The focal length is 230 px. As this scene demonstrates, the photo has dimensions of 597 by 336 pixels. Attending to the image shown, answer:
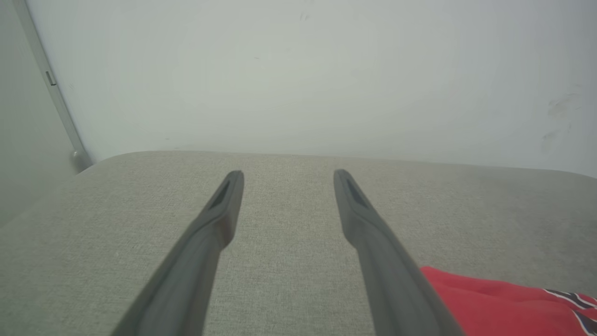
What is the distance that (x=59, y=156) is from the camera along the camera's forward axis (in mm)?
624

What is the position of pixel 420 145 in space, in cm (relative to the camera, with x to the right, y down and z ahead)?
(36.1, -4.6, 66.2)

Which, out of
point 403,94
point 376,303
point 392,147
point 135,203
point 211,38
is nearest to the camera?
point 376,303

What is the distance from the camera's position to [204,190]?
0.340 metres

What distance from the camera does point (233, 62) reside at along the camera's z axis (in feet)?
1.852

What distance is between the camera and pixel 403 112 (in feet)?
2.020

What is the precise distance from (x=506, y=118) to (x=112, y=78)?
1.085 meters

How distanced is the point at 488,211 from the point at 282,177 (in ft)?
1.018

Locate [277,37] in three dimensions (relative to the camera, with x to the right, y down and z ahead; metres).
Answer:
(-0.046, -0.292, 0.533)

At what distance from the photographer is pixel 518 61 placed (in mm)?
544

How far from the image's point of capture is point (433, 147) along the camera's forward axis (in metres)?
0.664

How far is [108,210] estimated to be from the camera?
0.296 meters

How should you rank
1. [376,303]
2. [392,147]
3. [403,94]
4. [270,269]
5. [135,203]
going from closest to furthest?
[376,303] < [270,269] < [135,203] < [403,94] < [392,147]

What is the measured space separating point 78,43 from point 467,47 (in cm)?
96.6

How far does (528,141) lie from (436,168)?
471 millimetres

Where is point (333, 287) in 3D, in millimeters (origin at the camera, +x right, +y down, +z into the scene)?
(35, 121, 217)

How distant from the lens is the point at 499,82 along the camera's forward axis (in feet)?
1.874

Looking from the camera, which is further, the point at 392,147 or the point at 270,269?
the point at 392,147

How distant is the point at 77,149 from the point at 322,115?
0.753 meters

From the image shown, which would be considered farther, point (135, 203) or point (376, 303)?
point (135, 203)

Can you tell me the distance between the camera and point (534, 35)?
51.3 centimetres

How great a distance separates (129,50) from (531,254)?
85.0cm

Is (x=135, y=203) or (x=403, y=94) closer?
(x=135, y=203)
